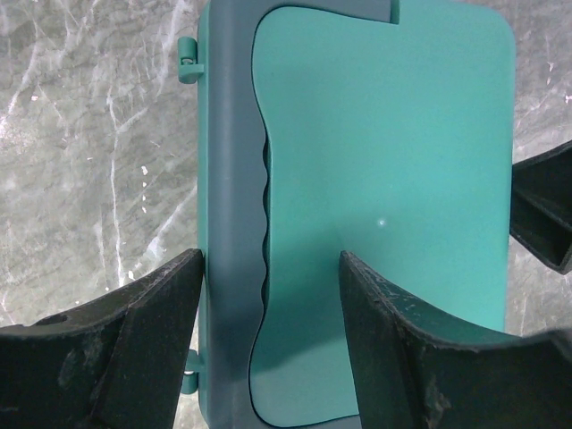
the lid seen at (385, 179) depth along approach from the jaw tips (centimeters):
3
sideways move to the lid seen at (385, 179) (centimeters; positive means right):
4
